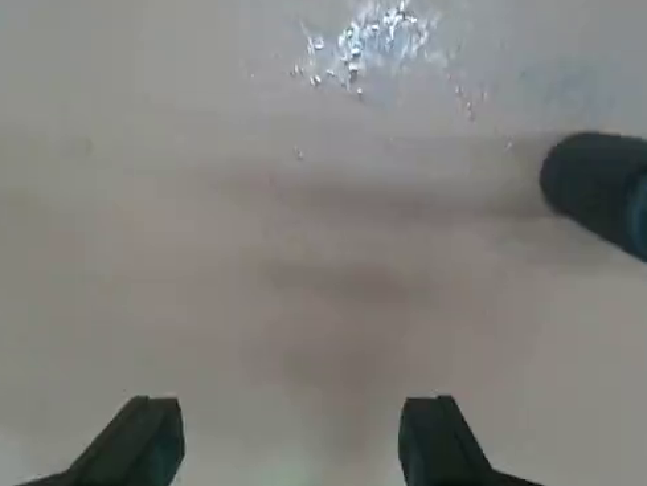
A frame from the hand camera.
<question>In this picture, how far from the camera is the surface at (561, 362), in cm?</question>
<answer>63.5 cm</answer>
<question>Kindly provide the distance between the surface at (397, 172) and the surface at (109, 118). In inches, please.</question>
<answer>13.1 in</answer>
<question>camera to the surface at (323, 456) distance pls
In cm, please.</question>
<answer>69.5 cm</answer>
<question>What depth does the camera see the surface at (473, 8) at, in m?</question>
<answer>0.530 m</answer>
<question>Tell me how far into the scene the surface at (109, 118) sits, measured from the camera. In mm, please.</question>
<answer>583 mm</answer>
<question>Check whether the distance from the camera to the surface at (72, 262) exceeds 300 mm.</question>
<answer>yep</answer>
